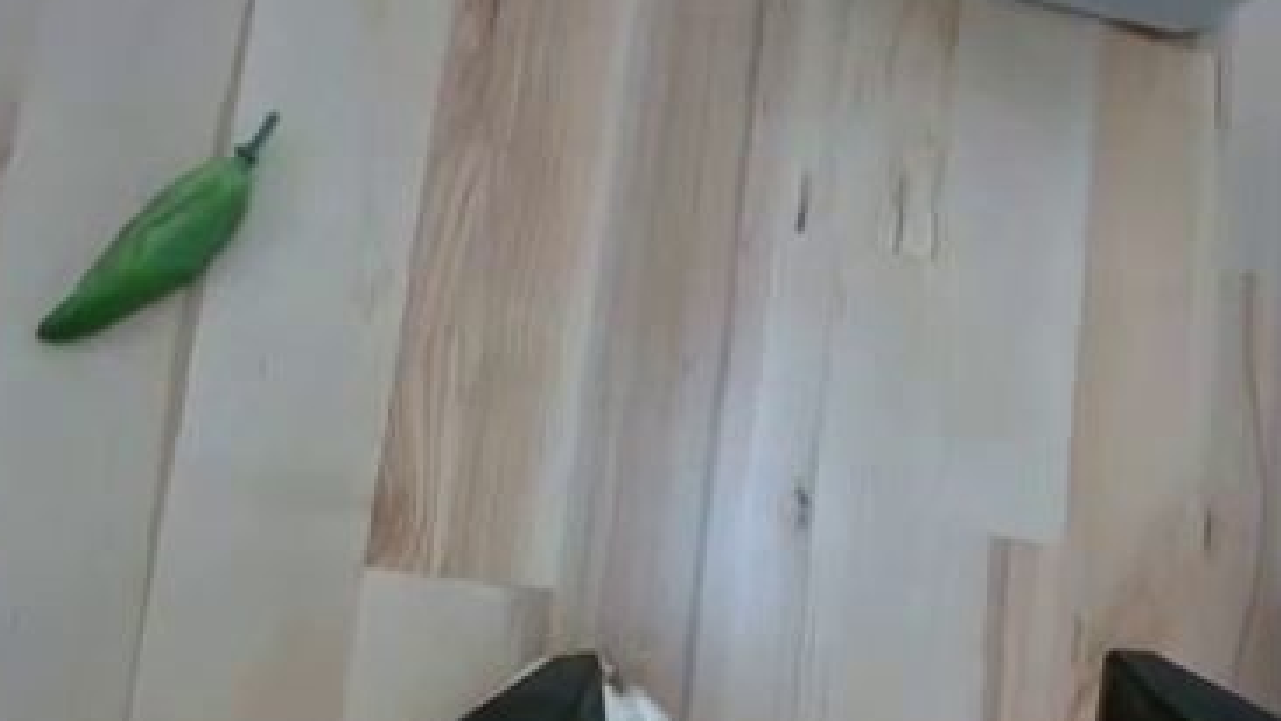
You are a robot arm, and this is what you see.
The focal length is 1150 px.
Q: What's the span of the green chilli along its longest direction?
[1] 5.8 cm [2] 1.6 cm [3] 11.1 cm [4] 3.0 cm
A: 1
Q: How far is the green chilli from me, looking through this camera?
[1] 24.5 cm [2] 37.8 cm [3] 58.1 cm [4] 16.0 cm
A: 1
